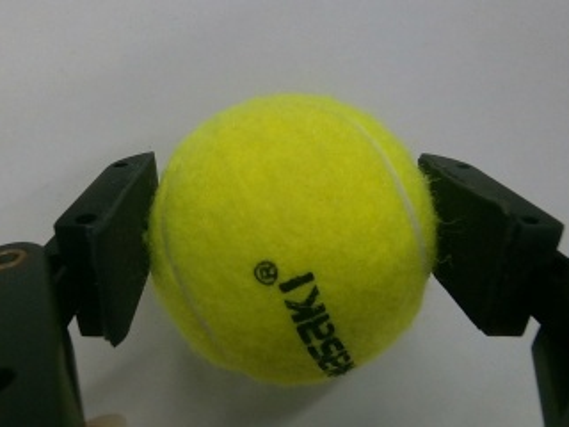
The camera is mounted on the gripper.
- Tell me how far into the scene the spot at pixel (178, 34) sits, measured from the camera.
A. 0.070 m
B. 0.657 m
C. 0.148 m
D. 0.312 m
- C
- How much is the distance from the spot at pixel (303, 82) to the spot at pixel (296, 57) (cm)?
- 1.2 cm
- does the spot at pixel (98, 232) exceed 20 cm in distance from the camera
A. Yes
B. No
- B
